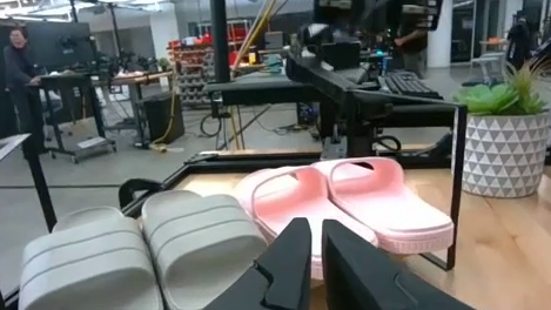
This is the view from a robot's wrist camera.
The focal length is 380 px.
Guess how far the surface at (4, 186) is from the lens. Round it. 2.90 meters
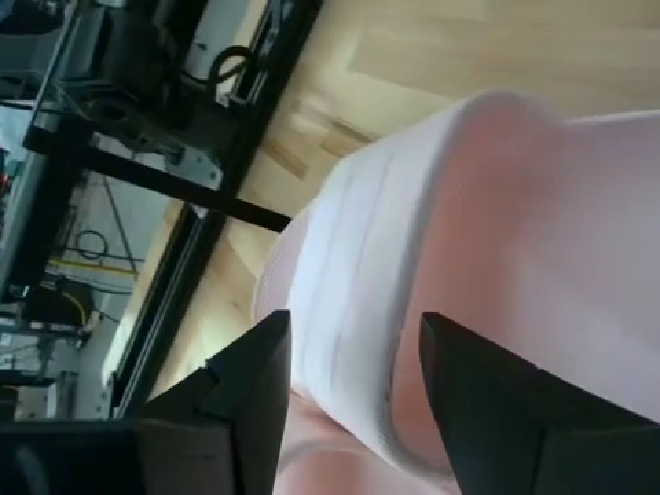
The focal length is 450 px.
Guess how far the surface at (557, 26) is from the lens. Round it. 0.21 meters
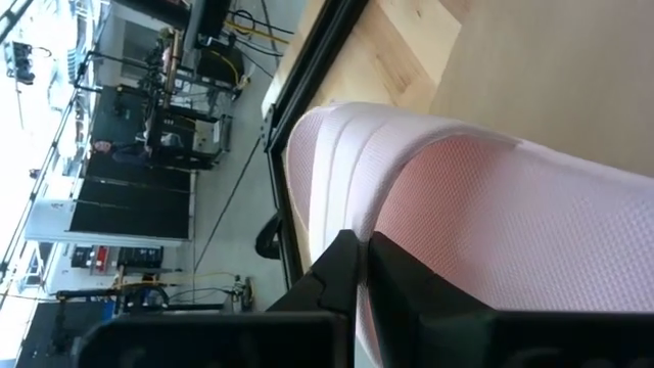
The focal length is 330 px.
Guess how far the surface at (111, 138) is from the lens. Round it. 3.72 meters
